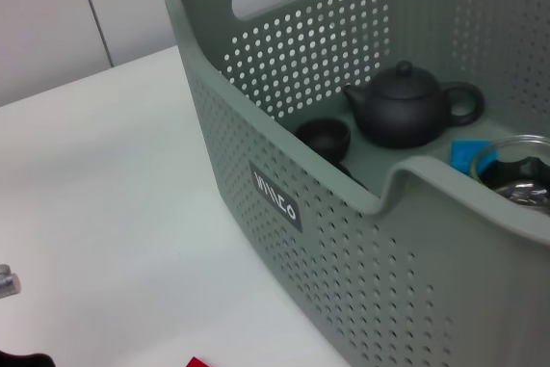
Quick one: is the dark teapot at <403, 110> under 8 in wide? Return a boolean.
true
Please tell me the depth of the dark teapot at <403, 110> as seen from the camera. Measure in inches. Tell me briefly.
Approximately 19.1 in.
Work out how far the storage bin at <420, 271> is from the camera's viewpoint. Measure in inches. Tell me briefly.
Somewhere near 9.0 in.
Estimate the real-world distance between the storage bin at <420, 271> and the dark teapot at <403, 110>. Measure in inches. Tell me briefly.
Close to 11.0 in.
